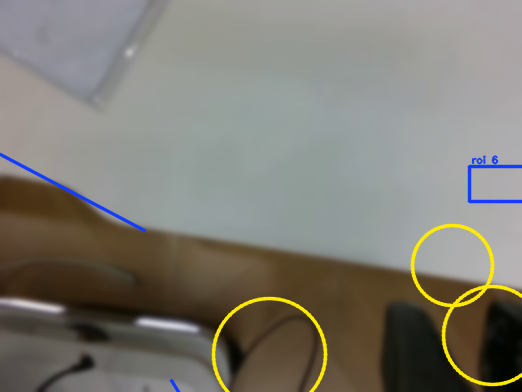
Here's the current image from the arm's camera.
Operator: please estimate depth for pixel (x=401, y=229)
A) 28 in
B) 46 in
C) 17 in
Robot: C
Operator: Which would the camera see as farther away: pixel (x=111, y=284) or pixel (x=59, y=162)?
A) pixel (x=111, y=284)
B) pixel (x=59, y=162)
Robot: A
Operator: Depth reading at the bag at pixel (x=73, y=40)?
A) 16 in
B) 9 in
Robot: A
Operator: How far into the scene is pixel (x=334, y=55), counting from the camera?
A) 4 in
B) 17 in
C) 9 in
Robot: B
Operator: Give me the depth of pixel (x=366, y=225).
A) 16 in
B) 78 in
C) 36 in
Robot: A
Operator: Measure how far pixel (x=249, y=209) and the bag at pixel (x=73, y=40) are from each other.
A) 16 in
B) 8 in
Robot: B
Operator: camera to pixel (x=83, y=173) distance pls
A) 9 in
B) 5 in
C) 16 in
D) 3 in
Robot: C
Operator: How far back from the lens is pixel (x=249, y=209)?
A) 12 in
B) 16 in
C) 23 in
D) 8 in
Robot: B
